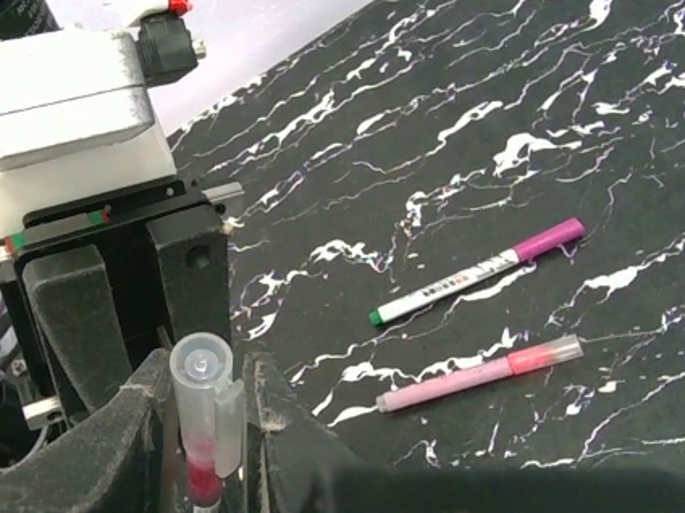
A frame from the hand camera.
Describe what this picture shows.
A robot gripper holds a translucent capped pen above a dark surface where two more pens are lying.

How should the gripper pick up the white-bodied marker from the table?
Grip it gently across the middle of its barrel, with the jaws on either side of its long axis.

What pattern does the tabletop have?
White marble-like veins on black

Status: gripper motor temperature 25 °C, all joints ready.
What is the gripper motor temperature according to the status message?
The gripper motor temperature is 25 °C.

What about the magenta cap @ 550,239, within 60 cm of the jaw tips? (yes/no)
Yes

